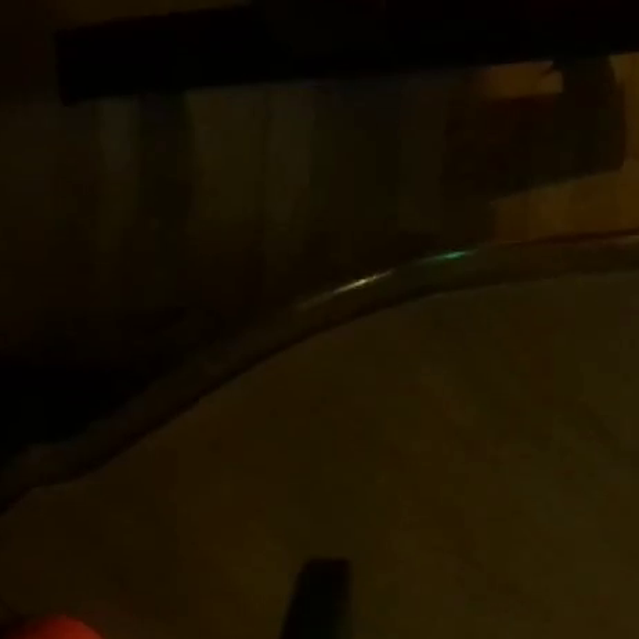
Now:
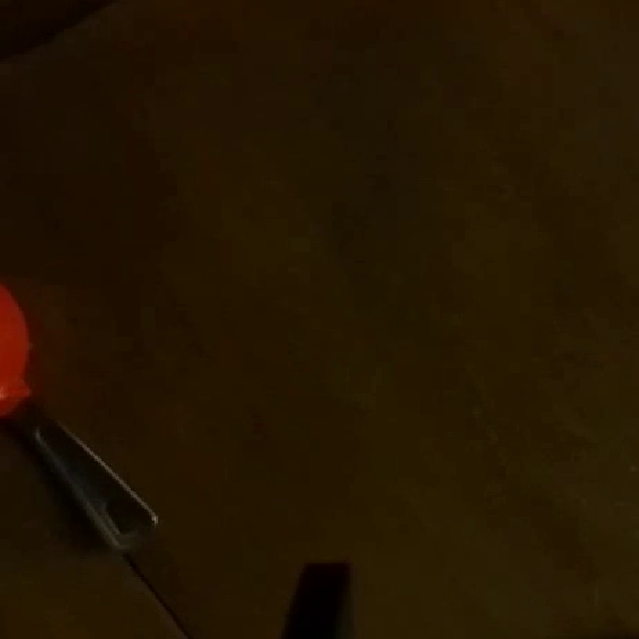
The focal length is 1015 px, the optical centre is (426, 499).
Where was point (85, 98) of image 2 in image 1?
[136, 499]
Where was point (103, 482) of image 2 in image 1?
out of view
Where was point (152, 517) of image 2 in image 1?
out of view
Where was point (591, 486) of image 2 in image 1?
out of view
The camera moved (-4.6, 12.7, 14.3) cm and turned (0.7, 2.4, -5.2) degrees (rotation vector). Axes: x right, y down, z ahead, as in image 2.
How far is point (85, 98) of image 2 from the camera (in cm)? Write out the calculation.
Match in image 1: (136, 499)
Lens distortion: small
Without the rotation = (136, 499) rotated by (-0.7, -2.4, 5.2) degrees = (90, 483)
Parallax in y = 483 − 98 = 385 px
Pixels from centre = 483 − 499 = -16 px
Depth = (focal length × move down − pixels from centre × move ahead) ÷ parallax = (1015 × 12.7 − (-16) × 14.3) ÷ 385 = (12890.5 − (-228.8)) ÷ 385 = 13119.3 ÷ 385 = 34.1 cm
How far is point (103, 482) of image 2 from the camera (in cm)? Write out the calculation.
Match in image 1: out of view, so can't triangulate
Estimated depth ≈ 36.2 cm
